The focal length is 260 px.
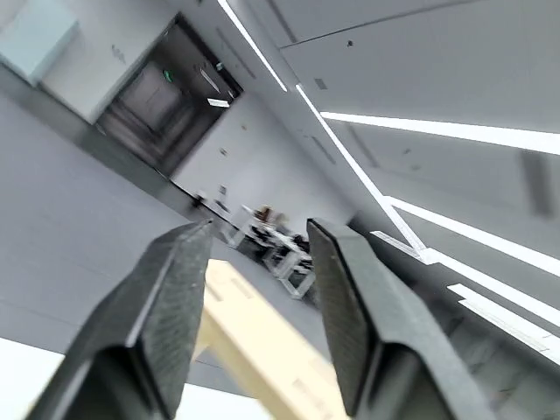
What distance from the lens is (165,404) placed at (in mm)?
69

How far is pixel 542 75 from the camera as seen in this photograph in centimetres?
161.6

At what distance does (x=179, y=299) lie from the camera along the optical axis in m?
0.073

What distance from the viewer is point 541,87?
1.677 meters

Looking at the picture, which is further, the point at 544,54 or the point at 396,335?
the point at 544,54

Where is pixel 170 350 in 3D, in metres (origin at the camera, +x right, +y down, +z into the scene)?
(-0.026, 0.034, 0.068)

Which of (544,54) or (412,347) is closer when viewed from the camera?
(412,347)

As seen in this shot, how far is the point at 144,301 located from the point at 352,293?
0.050 m

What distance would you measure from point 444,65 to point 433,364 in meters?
2.647

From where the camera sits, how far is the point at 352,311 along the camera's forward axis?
6.9 centimetres

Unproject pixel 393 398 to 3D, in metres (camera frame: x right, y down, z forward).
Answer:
(0.030, 0.044, 0.065)

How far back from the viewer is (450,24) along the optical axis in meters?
1.752

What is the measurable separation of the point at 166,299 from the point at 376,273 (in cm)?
5.4

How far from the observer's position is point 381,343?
6.3 centimetres

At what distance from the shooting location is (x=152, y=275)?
0.067 meters

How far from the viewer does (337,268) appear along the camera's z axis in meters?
0.072

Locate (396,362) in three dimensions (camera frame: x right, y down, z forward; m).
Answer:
(0.030, 0.035, 0.064)

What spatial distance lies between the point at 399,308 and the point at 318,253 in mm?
27

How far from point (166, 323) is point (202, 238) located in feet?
0.105

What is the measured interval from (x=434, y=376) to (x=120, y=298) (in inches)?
2.85
